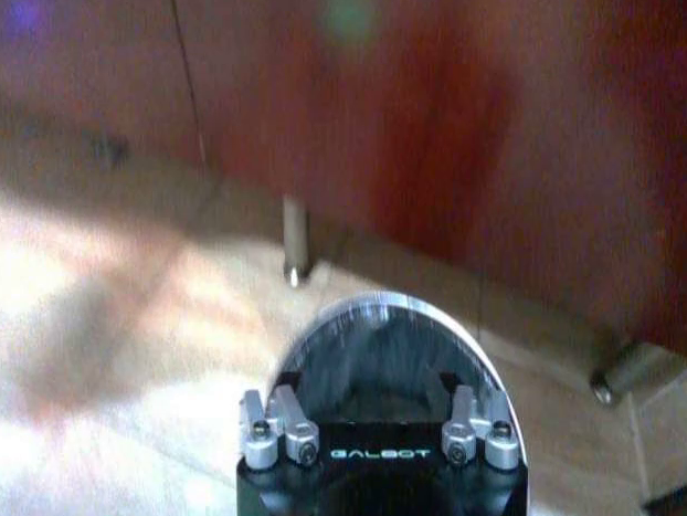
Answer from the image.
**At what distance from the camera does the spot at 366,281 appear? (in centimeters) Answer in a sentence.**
The camera is separated from the spot at 366,281 by 70.1 centimeters.

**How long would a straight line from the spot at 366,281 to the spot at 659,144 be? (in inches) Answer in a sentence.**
The direct distance between the spot at 366,281 and the spot at 659,144 works out to 18.2 inches.

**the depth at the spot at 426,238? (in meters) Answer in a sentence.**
The distance from the camera to the spot at 426,238 is 0.486 meters.

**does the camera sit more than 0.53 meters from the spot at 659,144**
no

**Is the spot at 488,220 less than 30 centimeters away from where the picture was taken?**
no

